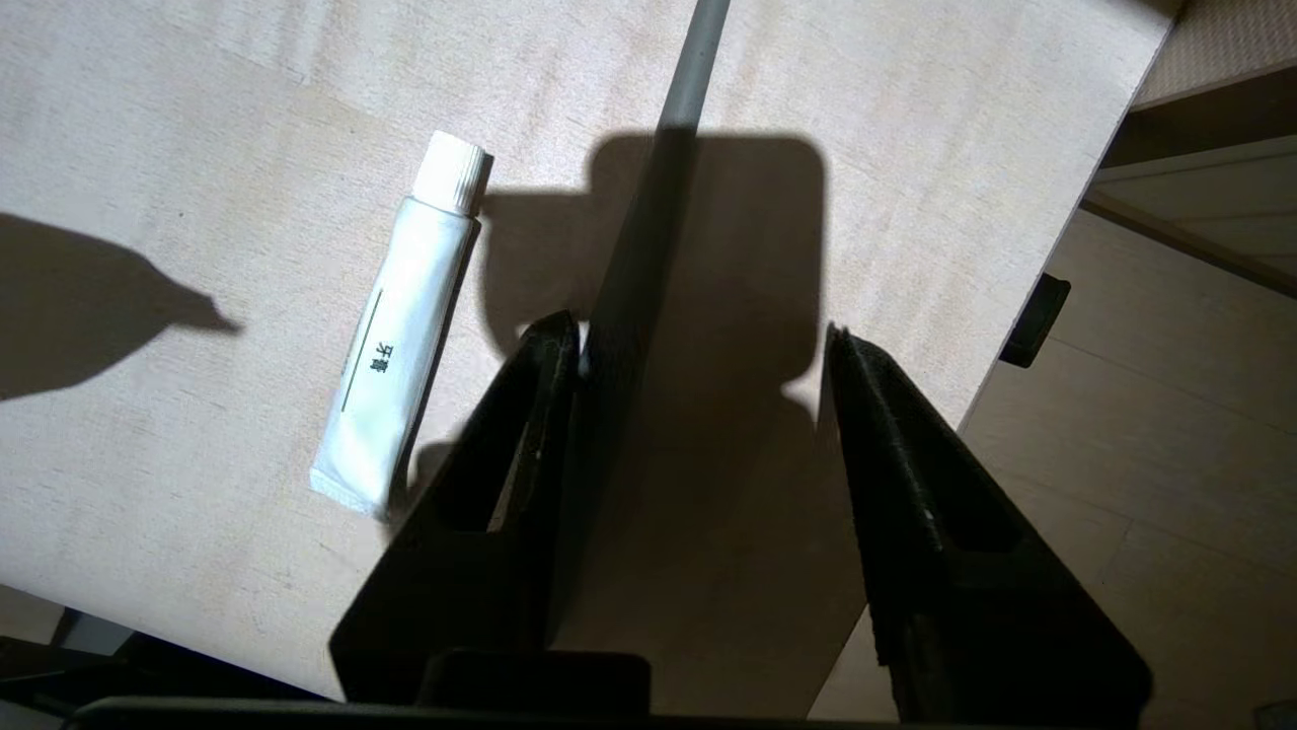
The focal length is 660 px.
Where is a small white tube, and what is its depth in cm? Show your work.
Location: (400, 336)
Endpoints: (347, 507), (463, 140)
Apparent size = √((463 − 347)² + (507 − 140)²) = 385 px
Physical size ≈ 7.3 cm
Depth = focal length × physical size / apparent size = 660 × 7.3 / 385 = 12.5 cm
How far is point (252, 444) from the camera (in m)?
0.13
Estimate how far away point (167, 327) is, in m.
0.12
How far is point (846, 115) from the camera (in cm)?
12.4
